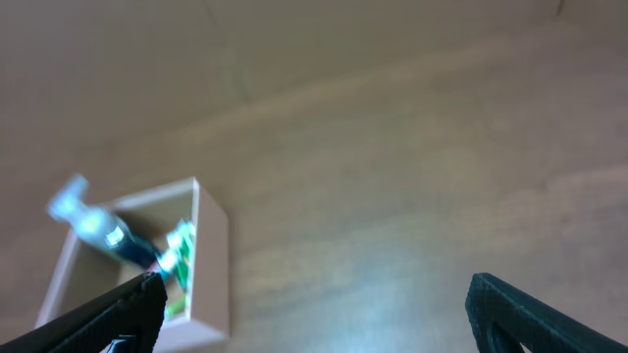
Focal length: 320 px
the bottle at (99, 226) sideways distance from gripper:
27.5 cm to the left
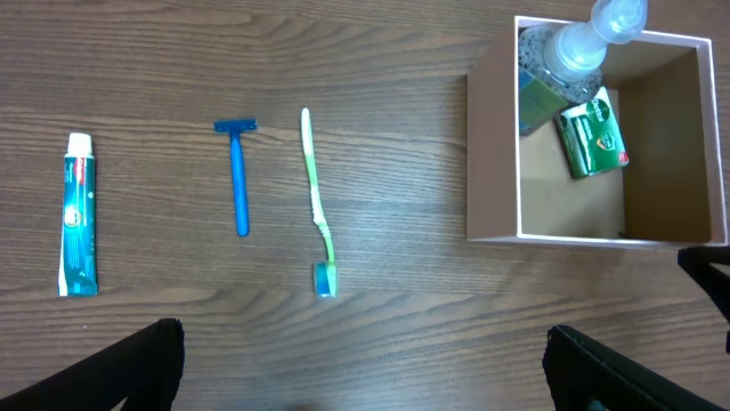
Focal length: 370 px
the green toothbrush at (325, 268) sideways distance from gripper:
3.8 cm to the left
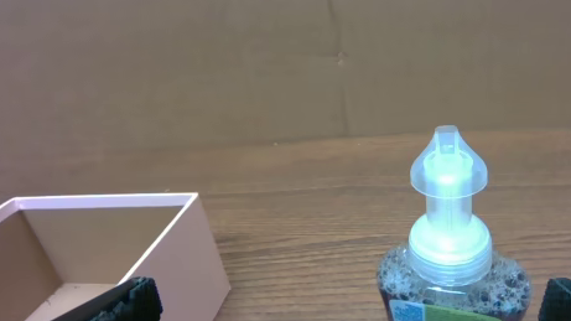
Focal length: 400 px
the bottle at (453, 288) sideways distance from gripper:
5.1 cm to the right
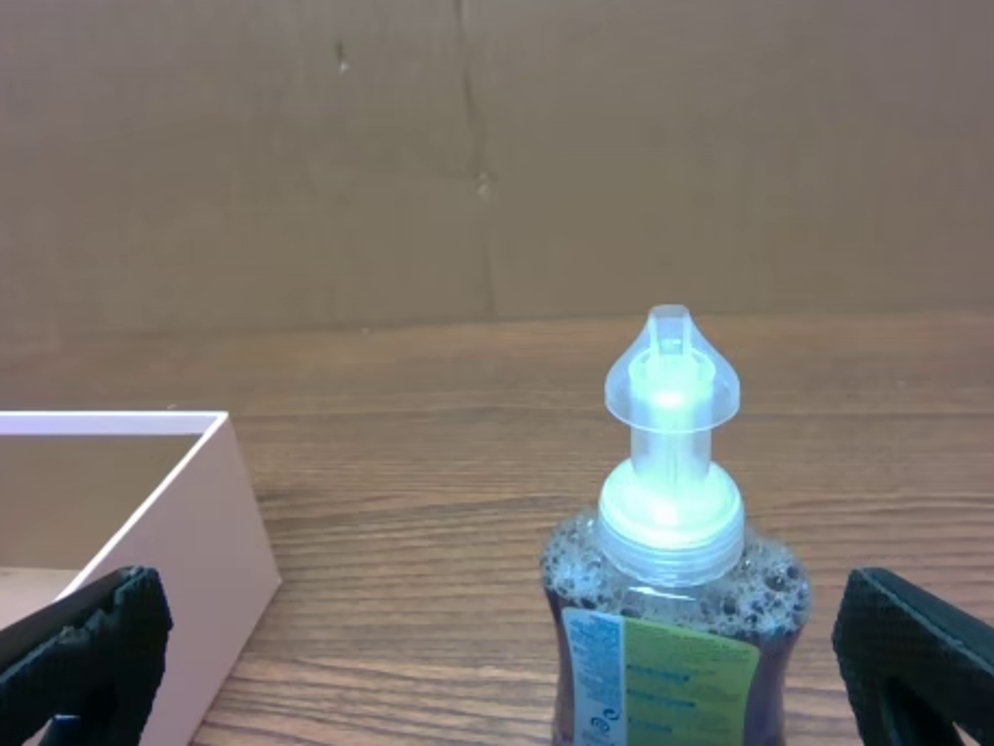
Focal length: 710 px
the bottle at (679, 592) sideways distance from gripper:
5.0 cm to the right
